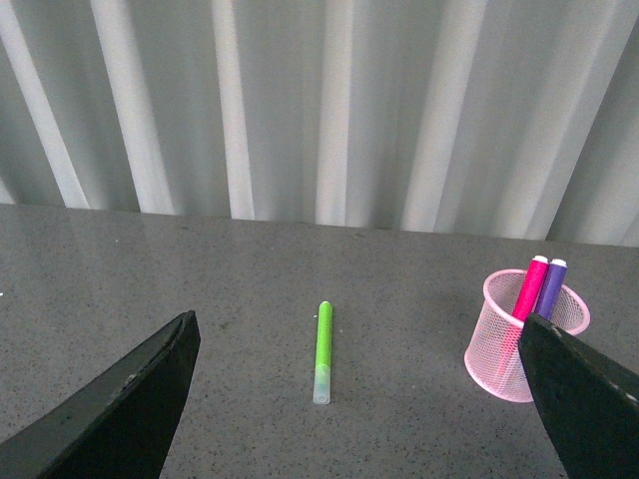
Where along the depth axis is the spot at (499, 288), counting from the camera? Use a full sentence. Along the camera's viewing axis, the spot at (499, 288) is 40.4 cm out.
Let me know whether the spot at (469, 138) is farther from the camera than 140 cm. Nope.
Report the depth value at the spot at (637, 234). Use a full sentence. The spot at (637, 234) lies at roughly 65.7 cm from the camera.
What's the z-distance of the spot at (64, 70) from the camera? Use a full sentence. The scene depth at the spot at (64, 70) is 57.7 cm.
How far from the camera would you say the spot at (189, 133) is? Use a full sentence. Relative to the camera, the spot at (189, 133) sits at a depth of 64.2 cm.
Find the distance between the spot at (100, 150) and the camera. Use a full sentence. Seen from the camera, the spot at (100, 150) lies at a depth of 66.1 cm.
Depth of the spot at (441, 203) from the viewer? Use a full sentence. In camera coordinates, the spot at (441, 203) has a depth of 64.3 cm.
